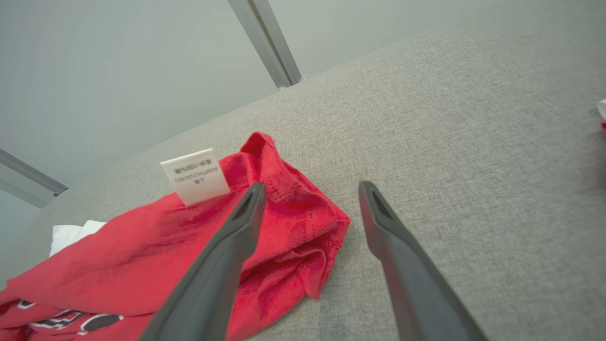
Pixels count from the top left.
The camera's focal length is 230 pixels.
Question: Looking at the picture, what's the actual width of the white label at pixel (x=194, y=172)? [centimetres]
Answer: roughly 2.7 centimetres

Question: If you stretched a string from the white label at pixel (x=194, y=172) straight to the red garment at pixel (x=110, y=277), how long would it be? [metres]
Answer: ~0.107 metres

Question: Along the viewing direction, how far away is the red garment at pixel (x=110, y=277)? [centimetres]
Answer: That's 15.3 centimetres.

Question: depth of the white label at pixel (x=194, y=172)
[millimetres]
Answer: Depth: 123 millimetres.

